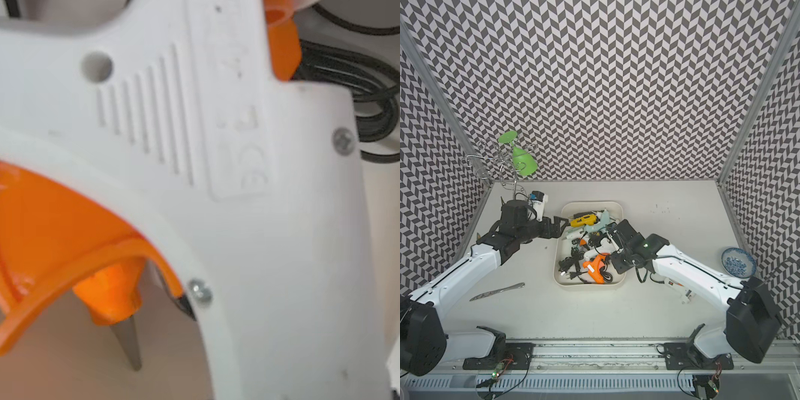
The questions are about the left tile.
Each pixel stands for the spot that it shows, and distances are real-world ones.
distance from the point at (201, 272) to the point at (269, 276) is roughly 1.0 cm
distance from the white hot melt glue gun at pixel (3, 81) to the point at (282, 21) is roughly 5.0 cm
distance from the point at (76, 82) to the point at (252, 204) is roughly 3.3 cm
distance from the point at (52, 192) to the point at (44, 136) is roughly 2.0 cm
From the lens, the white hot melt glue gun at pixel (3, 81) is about 8.0 cm away.
